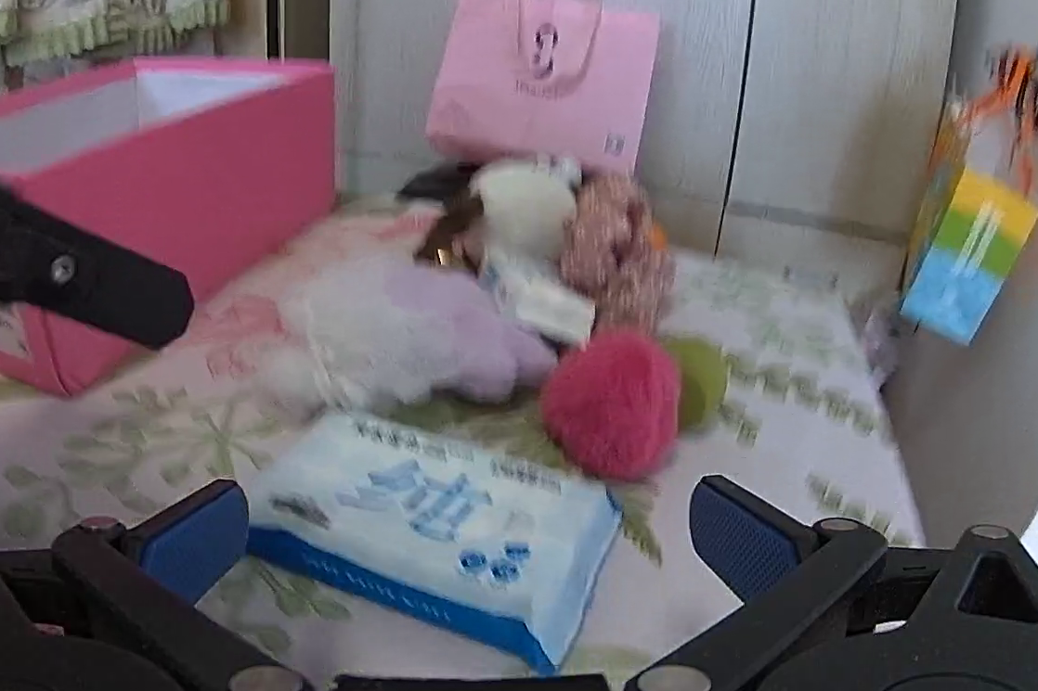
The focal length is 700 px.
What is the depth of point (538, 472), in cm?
24.4
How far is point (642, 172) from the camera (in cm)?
109.3
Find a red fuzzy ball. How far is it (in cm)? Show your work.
Location: (608, 402)
Endpoints: (568, 355), (666, 453)
Span in the image = sqrt((666 - 568)**2 + (453 - 355)**2) = 139 px
Actual span ~ 5.4 cm
Distance = focal length * actual span / span in the image = 700 * 5.4 / 139 = 27.2 cm
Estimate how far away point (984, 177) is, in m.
0.566
